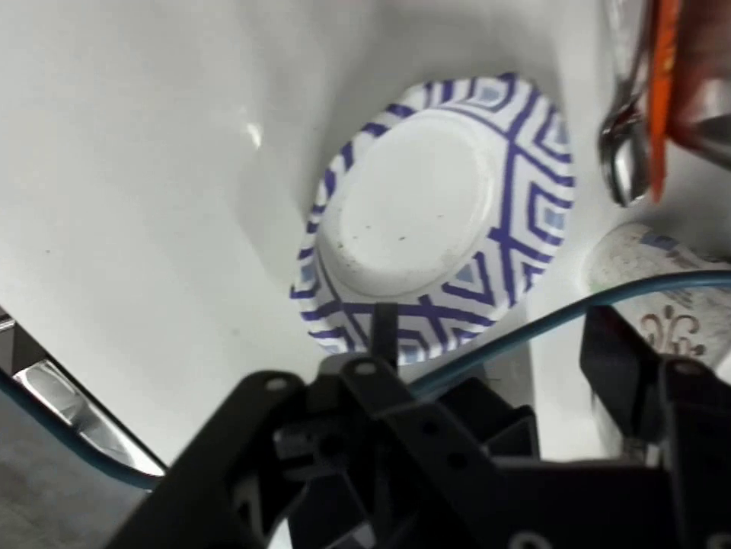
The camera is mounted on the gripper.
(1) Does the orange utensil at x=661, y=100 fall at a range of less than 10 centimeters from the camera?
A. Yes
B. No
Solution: B
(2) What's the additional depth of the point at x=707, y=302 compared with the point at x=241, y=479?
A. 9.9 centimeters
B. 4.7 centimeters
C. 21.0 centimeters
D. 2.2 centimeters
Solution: C
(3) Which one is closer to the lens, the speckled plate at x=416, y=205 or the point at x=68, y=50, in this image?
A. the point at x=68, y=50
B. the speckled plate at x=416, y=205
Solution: A
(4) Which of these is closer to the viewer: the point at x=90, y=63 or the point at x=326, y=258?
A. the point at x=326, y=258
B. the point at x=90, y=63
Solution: B
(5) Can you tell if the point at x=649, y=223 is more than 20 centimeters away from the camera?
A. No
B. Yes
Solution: B
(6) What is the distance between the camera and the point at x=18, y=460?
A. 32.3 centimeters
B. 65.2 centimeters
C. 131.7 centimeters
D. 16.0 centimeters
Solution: C
